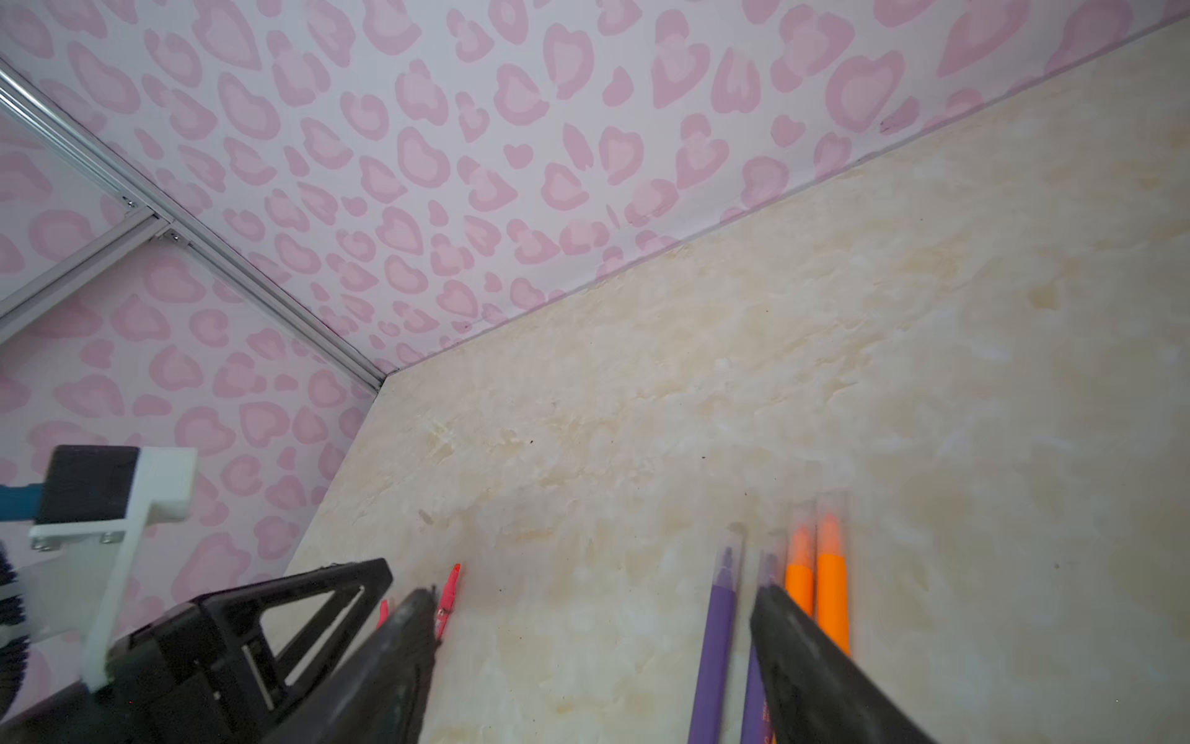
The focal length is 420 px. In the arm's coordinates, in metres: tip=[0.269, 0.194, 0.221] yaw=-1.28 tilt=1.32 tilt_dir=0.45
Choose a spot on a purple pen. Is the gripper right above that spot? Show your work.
Purple pen: at (725, 580)
Going straight down, the gripper lands at: (800, 739)
Gap right in the image ≈ -0.019 m
Gap up in the image ≈ 0.080 m
Image right, in the arm's axes = (cos(yaw), sin(yaw)) = (cos(-1.28), sin(-1.28)) = (0.287, -0.958)
Image up, in the arm's axes = (-sin(yaw), cos(yaw)) = (0.958, 0.287)
Move = gap right × image right + gap up × image up = -0.019 × (0.287, -0.958) + 0.080 × (0.958, 0.287) = (0.071, 0.041) m
New position = tip + move = (0.269, 0.194) + (0.071, 0.041) = (0.340, 0.235) m
Distance to move = √(0.071² + 0.041²) = 0.082 m
Lined up (within 0.02 m)? 0.082 ≥ 0.02, so no
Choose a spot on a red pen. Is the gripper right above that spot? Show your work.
Red pen: at (452, 582)
Going straight down, the gripper lands at: (800, 739)
Gap right in the image ≈ -0.278 m
Gap up in the image ≈ 0.131 m
Image right, in the arm's axes = (cos(yaw), sin(yaw)) = (cos(-1.28), sin(-1.28)) = (0.287, -0.958)
Image up, in the arm's axes = (-sin(yaw), cos(yaw)) = (0.958, 0.287)
Move = gap right × image right + gap up × image up = -0.278 × (0.287, -0.958) + 0.131 × (0.958, 0.287) = (0.046, 0.304) m
New position = tip + move = (0.269, 0.194) + (0.046, 0.304) = (0.315, 0.498) m
Distance to move = √(0.046² + 0.304²) = 0.307 m
Lined up (within 0.02 m)? 0.307 ≥ 0.02, so no
